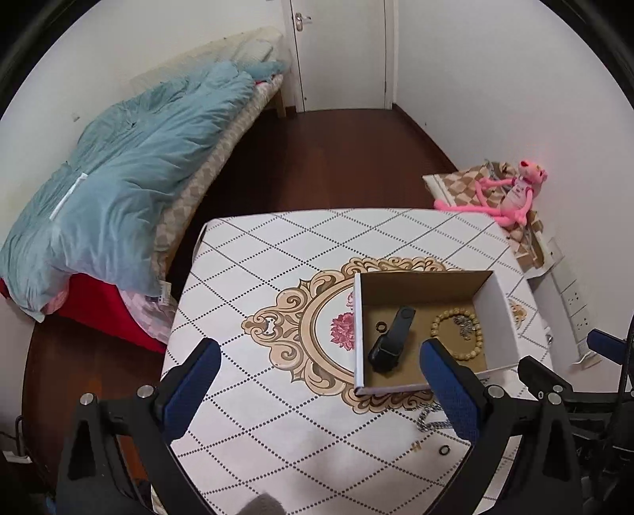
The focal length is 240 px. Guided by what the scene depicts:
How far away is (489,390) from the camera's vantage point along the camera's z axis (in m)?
0.063

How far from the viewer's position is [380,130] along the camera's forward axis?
1.655 meters

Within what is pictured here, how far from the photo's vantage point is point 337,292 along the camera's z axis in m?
0.329

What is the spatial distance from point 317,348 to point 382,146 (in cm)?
157.8

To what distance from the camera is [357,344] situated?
21.3 cm

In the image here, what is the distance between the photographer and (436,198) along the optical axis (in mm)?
794

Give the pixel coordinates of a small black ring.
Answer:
(380,327)

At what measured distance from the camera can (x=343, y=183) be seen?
48.49 inches

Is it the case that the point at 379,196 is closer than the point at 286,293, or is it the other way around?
the point at 286,293

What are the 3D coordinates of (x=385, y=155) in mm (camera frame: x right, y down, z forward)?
(428, -731, 1402)

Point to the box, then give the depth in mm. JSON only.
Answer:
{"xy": [358, 325], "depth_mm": 224}

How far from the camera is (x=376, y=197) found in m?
1.154

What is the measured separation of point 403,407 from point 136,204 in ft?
1.738

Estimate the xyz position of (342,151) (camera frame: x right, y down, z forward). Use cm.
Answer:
(15.5, -76.2, 144.5)

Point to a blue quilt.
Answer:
[119, 166]

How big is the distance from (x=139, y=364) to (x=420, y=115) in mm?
2268

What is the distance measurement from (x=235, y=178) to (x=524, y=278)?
146.0 cm

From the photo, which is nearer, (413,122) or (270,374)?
(270,374)

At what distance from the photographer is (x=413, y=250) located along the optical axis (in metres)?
0.361

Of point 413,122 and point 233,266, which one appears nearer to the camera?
point 233,266
